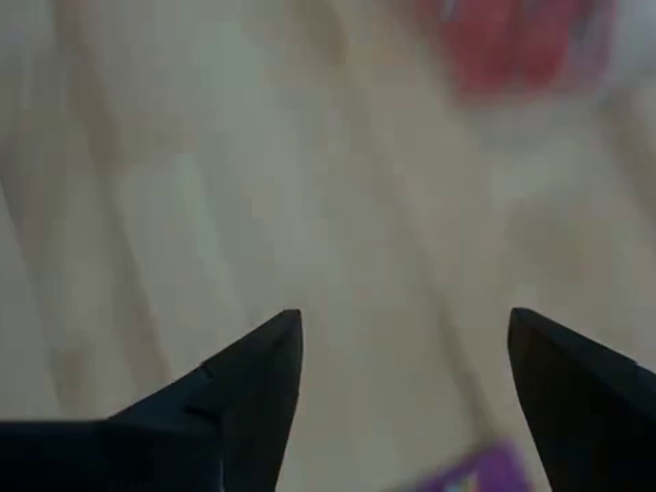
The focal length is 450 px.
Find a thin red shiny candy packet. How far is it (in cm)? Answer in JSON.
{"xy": [524, 45], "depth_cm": 23.0}
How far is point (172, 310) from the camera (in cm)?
21.6
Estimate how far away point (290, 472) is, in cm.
20.7
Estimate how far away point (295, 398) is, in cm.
9.8
